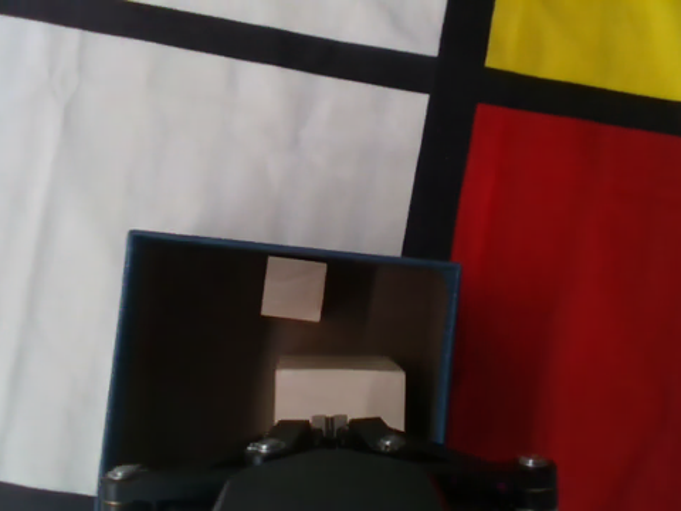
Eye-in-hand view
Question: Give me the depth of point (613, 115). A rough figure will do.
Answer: 14 inches.

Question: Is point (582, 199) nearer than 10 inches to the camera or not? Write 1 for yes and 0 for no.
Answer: 0

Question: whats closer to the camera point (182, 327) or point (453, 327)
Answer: Point (453, 327).

